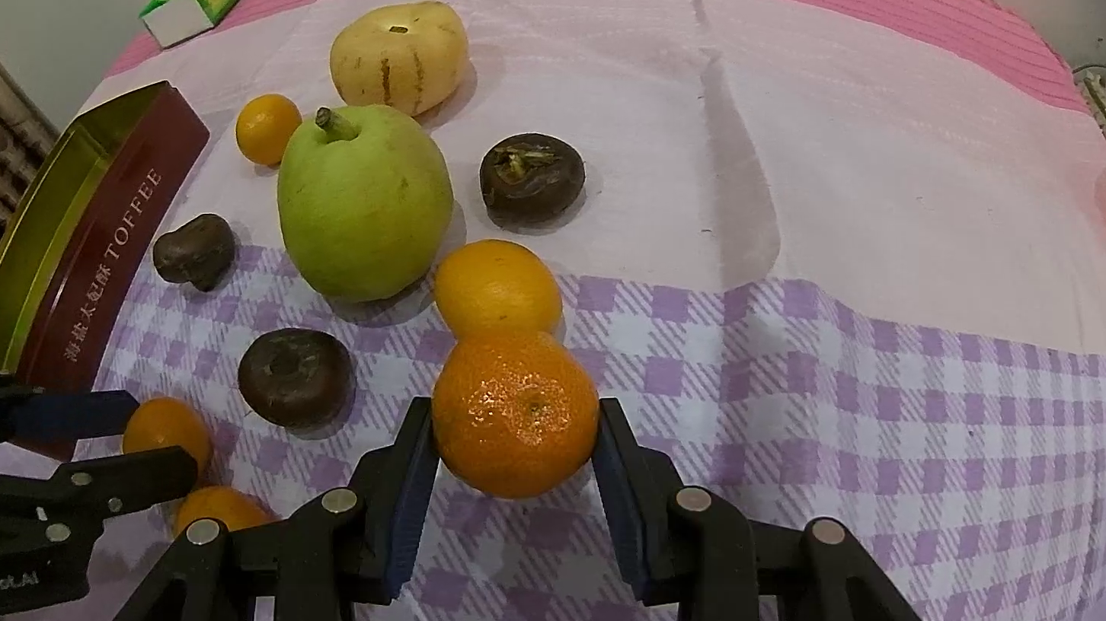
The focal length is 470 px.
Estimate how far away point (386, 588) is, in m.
0.063
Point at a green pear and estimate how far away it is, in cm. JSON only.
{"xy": [366, 192], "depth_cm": 12.5}
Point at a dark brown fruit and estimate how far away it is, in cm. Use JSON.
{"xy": [294, 377], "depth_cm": 13.7}
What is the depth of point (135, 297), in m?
0.197
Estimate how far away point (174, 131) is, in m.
0.220
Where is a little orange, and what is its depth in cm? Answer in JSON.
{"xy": [514, 405], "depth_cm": 9.7}
